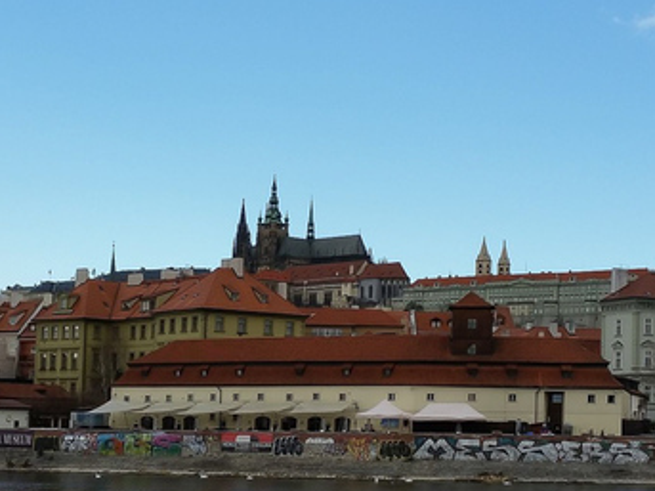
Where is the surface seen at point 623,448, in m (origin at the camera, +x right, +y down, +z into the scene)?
(14.80, 10.14, 76.16)

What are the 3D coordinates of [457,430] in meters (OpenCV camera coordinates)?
(6.71, 9.59, 79.09)

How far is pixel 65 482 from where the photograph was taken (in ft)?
256

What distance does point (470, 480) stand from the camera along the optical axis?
75.0 meters

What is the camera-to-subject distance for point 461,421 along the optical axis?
79034mm

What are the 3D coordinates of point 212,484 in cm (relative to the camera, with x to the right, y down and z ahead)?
(-553, 1157, 7460)

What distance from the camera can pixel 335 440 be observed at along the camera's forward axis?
79.0 metres

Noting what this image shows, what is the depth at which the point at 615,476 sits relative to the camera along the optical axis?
247 feet

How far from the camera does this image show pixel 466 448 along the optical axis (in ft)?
251

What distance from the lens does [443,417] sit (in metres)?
78.4

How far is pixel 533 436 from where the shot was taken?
252 feet

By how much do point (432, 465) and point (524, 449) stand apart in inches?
182

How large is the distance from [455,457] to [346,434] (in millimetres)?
6157

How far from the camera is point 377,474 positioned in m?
77.0

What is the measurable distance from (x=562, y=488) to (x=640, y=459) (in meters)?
6.48
